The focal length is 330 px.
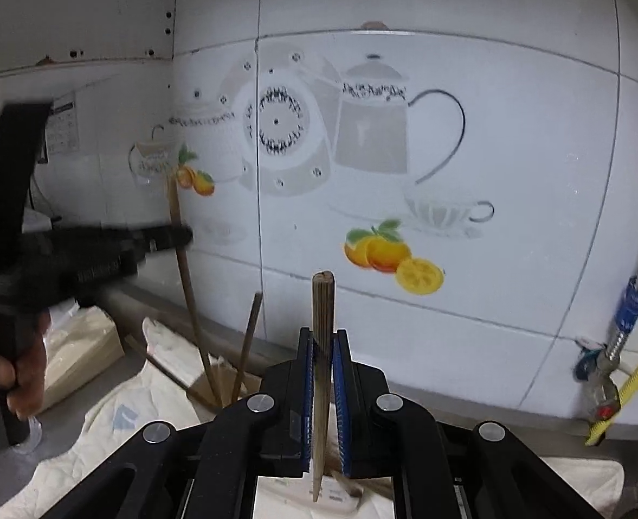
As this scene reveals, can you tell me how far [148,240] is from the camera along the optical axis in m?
0.20

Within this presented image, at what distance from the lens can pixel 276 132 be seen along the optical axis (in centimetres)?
30.8

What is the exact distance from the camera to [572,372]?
268 mm

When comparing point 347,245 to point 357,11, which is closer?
point 357,11

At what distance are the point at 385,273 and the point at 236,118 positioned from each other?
22.0cm

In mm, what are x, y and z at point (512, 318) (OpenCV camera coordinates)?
(187, 57, 281)

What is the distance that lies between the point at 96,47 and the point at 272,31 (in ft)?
0.59

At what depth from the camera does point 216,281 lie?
43.1 centimetres

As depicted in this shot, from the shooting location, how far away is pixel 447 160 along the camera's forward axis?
25.4 cm

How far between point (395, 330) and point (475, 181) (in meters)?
0.17

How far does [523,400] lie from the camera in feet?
1.00

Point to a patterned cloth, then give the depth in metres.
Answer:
(102,429), 0.367 metres

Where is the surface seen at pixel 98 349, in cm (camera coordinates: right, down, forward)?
(-38.6, 16.0, 47.8)

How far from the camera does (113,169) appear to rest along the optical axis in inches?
17.36

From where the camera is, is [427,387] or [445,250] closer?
[445,250]

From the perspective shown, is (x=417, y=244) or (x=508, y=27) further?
(x=417, y=244)

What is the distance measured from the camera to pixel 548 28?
6.62 inches

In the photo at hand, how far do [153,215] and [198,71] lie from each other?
0.711 ft
